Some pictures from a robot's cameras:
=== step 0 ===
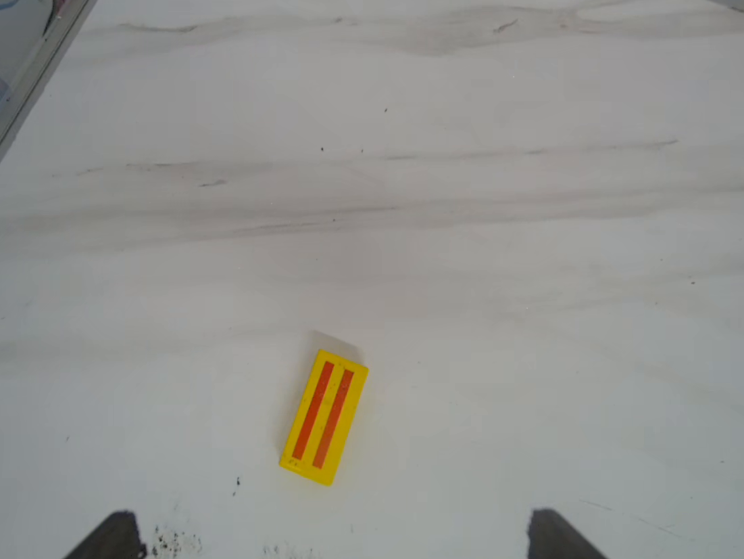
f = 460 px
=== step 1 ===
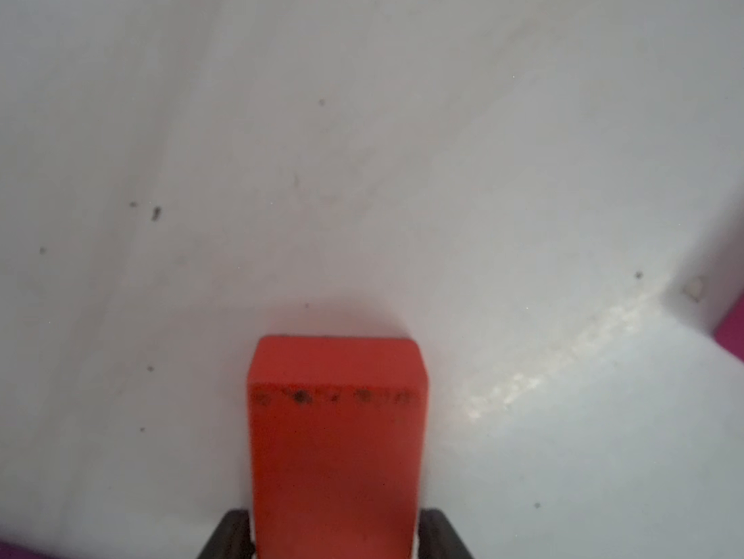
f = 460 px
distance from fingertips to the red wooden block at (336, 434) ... 33 millimetres
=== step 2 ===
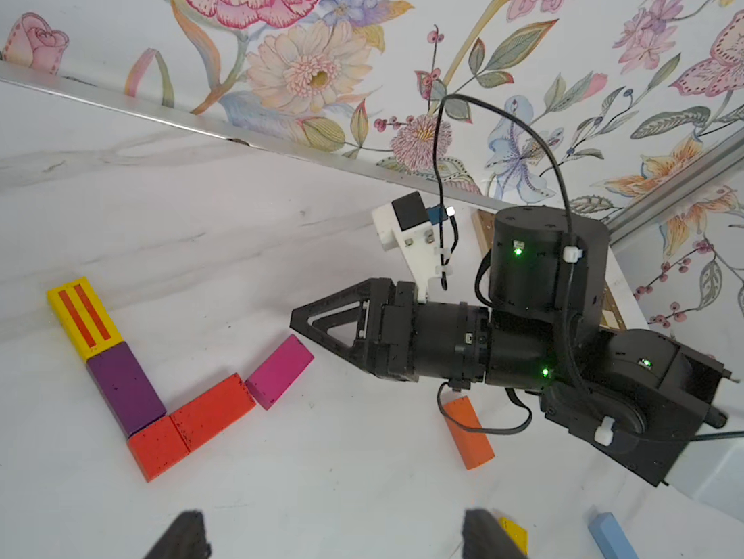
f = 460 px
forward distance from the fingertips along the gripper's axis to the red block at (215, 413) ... 202 millimetres
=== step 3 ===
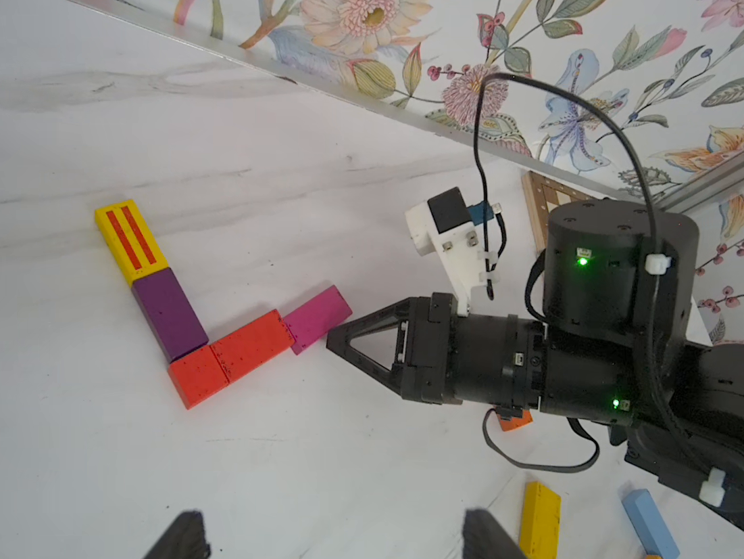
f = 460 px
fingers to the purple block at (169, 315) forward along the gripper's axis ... 213 millimetres
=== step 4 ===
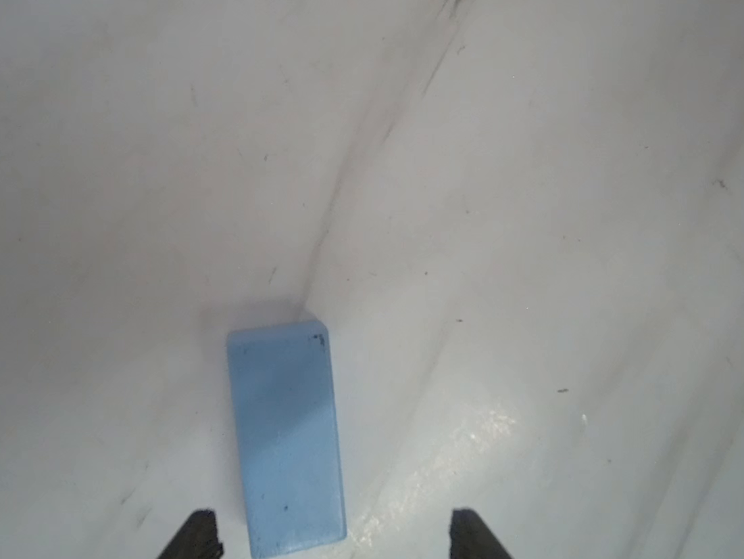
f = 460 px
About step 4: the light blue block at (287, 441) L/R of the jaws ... Left
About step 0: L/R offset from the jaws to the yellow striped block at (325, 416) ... 5 millimetres to the left
